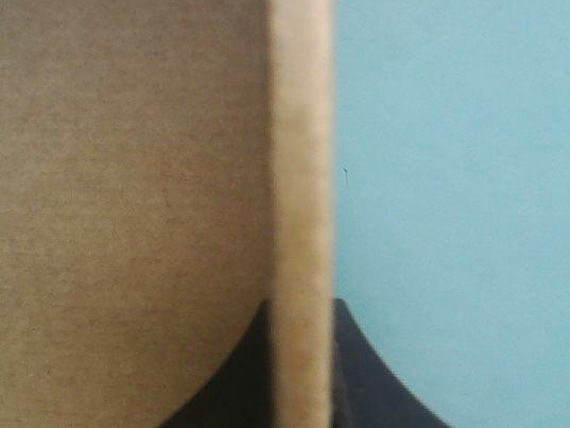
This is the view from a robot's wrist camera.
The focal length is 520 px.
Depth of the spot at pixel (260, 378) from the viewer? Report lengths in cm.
8.5 cm
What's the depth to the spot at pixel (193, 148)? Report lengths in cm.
14.5 cm
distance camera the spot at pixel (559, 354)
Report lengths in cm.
32.5 cm
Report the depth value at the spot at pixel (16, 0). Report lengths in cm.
14.0 cm
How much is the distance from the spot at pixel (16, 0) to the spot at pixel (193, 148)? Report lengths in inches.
2.4 in
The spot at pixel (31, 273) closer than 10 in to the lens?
yes
